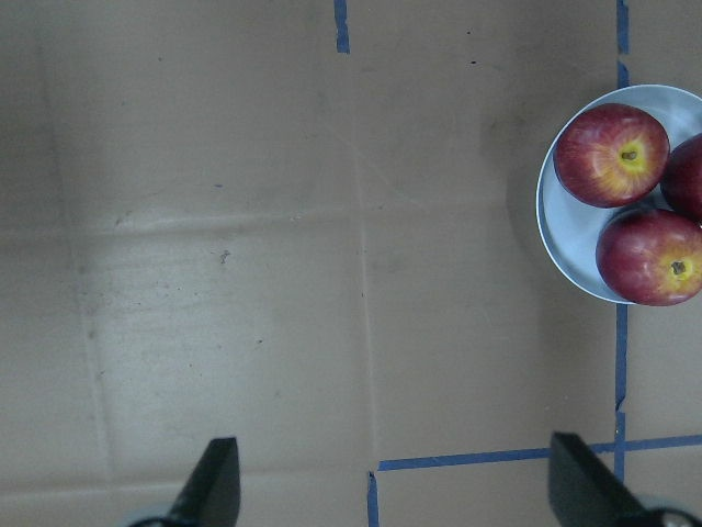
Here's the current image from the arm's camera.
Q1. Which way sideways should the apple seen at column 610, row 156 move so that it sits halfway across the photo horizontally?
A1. Left.

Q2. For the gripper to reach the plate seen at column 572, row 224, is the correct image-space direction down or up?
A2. Up.

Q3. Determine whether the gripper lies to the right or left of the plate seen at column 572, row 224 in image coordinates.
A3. Left.

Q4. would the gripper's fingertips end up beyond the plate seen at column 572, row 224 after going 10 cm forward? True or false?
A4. False.

